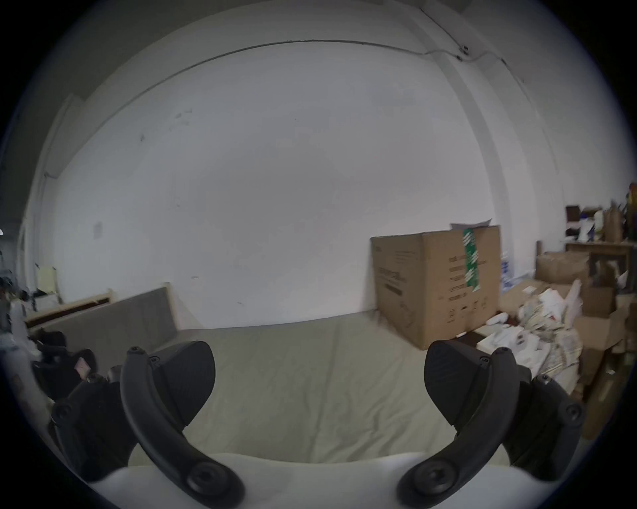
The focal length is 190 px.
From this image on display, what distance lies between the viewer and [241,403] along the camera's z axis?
0.470 meters

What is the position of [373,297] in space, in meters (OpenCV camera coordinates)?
(0.386, 0.295, 1.258)

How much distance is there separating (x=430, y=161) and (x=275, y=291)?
155.2cm

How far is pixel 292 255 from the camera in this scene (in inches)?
47.44

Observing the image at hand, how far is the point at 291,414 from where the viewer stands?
0.432 m

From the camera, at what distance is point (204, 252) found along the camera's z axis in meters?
1.153

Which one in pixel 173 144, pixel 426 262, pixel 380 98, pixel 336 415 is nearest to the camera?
pixel 336 415

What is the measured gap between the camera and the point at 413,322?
739mm

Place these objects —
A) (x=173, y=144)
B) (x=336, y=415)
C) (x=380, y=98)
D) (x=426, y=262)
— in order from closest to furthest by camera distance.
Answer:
1. (x=336, y=415)
2. (x=426, y=262)
3. (x=173, y=144)
4. (x=380, y=98)

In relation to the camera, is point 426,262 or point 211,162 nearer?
point 426,262

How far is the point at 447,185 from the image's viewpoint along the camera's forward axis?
125.4 centimetres

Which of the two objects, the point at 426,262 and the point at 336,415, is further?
the point at 426,262

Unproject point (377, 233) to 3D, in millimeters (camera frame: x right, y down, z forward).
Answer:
(401, -145, 1237)

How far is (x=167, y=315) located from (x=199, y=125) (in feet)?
4.912

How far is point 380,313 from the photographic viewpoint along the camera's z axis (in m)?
1.153

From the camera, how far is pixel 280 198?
118.3 cm

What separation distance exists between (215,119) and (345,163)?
112.1 cm

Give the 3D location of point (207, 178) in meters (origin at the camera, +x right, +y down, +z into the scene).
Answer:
(-0.798, -0.551, 1.132)

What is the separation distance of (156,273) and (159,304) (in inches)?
11.93

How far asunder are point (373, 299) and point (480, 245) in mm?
787

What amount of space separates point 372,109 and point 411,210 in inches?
35.14

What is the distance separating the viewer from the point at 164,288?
106.3 cm
